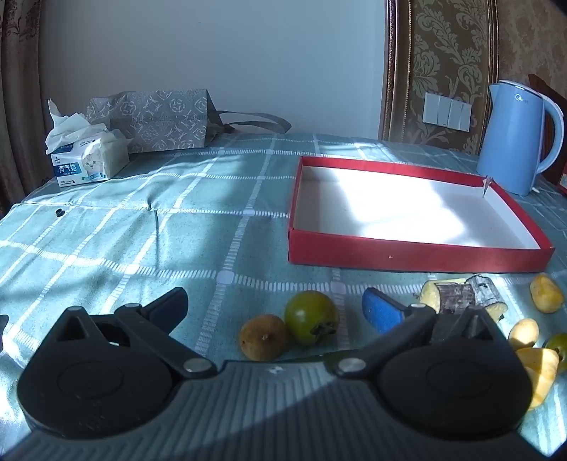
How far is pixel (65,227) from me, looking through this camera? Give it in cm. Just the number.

26.3

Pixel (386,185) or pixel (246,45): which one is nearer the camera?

pixel (386,185)

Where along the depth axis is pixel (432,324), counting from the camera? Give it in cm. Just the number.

7.9

